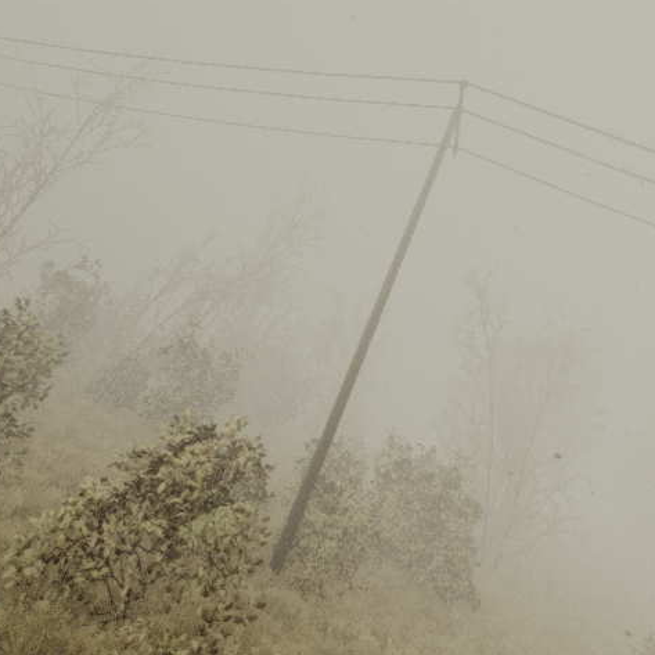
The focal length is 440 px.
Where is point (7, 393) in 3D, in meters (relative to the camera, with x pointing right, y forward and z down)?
(-6.05, 9.06, 1.23)

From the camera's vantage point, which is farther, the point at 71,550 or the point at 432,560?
the point at 432,560

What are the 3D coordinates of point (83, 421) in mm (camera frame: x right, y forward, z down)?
(-7709, 15073, 2942)

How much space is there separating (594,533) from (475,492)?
113 feet

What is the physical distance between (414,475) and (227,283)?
1141cm

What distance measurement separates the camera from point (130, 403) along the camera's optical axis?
18.7 meters

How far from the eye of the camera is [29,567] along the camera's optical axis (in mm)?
6266

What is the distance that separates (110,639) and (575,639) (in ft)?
42.4

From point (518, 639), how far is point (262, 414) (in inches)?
778

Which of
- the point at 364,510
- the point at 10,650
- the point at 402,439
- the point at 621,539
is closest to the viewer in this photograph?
the point at 10,650

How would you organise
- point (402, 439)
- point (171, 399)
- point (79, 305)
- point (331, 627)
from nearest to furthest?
point (331, 627) < point (171, 399) < point (79, 305) < point (402, 439)

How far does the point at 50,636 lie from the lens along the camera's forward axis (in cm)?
579

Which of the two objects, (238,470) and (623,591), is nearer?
(238,470)

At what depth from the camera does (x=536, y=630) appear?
43.8ft

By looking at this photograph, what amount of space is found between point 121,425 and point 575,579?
760 inches

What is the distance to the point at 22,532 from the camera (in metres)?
8.15

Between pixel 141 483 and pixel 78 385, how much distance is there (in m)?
13.6

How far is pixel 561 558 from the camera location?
24555 mm

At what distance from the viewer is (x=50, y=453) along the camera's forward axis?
37.5 ft

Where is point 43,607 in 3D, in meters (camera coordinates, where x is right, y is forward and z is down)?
(-3.34, 5.83, 3.30)

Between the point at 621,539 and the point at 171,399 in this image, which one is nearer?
the point at 171,399

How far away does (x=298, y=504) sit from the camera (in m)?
9.93

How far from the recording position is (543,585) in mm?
17435
